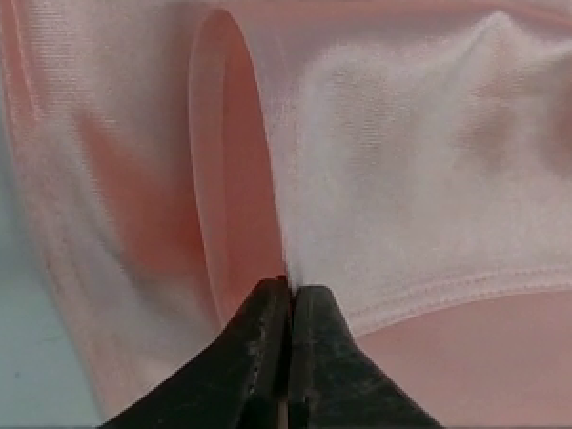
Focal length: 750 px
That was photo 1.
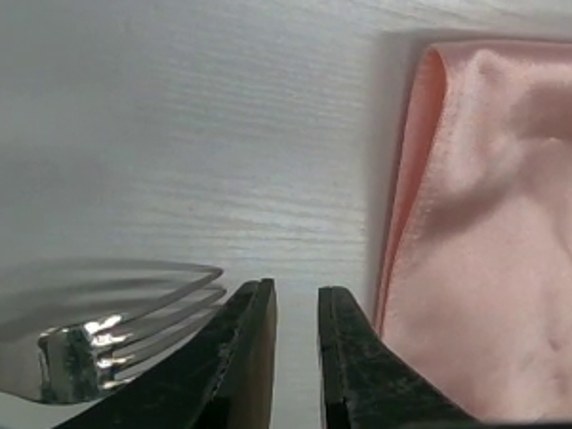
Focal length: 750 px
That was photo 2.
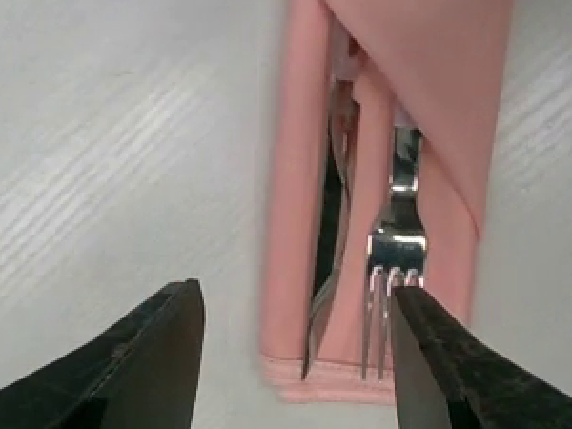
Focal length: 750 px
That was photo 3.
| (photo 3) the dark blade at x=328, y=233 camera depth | 0.294 meters |
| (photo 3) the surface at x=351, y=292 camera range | 0.298 meters |
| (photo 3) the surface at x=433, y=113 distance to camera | 0.277 meters |
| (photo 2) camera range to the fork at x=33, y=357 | 0.209 meters |
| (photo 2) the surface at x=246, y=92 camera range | 0.215 meters |
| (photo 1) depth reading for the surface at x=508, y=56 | 0.179 meters |
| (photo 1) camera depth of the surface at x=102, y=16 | 0.151 meters |
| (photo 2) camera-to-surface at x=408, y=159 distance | 0.241 meters |
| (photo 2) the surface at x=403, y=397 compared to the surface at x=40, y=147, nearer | the surface at x=403, y=397 |
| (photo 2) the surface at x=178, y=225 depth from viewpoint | 0.222 meters |
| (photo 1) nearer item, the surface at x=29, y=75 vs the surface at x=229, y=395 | the surface at x=229, y=395 |
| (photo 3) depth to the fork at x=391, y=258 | 0.295 meters |
